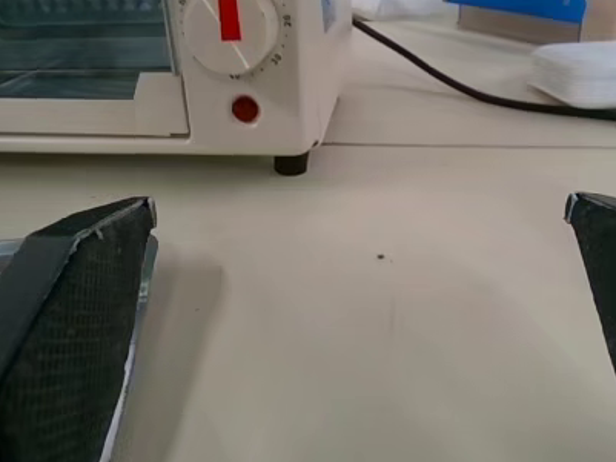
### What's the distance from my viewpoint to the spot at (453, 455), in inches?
It's about 6.0 inches away.

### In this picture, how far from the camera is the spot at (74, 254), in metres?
Estimated at 0.074 metres.

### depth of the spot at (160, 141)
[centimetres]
Looks like 29.2 centimetres.

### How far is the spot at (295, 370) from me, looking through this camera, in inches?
The depth is 7.5 inches.

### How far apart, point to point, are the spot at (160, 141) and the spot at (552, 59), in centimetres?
About 25.7 centimetres.

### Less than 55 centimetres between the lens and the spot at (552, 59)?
Yes

